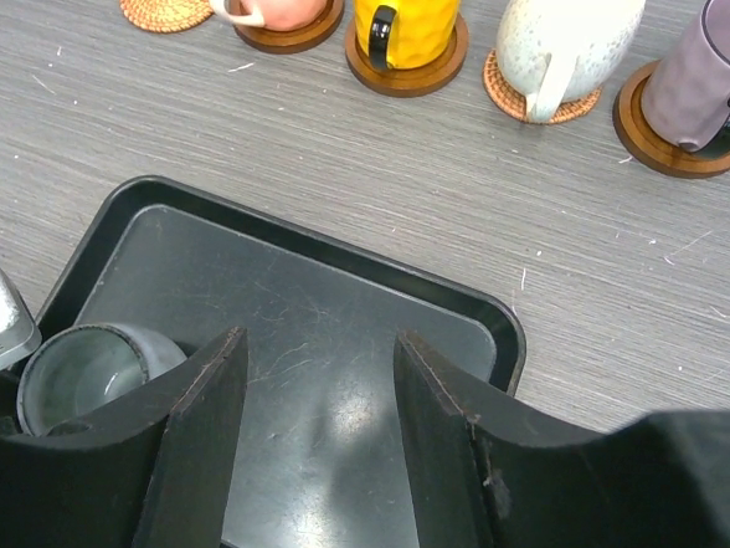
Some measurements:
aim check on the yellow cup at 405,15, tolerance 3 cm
no
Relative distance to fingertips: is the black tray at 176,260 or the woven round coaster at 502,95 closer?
the black tray
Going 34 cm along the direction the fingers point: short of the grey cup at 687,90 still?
no
